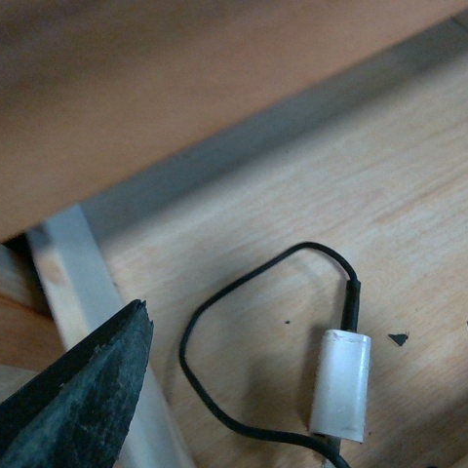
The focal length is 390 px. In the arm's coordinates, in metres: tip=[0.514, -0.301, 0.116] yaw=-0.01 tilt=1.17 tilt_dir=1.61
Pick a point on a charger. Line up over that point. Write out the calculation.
Charger: pixel (340, 382)
Spot straight below the gripper: (305, 424)
Offset right in the picture ≈ 0.017 m
Offset up in the picture ≈ 0.011 m
Picture right, in the arm's axes = (cos(yaw), sin(yaw)) = (cos(-0.01), sin(-0.01)) = (1.000, -0.010)
Picture up, in the arm's axes = (-sin(yaw), cos(yaw)) = (0.010, 1.000)
Move = offset right * picture right + offset up * picture up = 0.017 * (1.000, -0.010) + 0.011 * (0.010, 1.000) = (0.017, 0.011) m
Goal = tip + move = (0.514, -0.301) + (0.017, 0.011) = (0.531, -0.290) m
Distance to move = sqrt(0.017^2 + 0.011^2) = 0.02025 m
Lined up before moving (within 0.02 m)? 0.02025 >= 0.02, so no
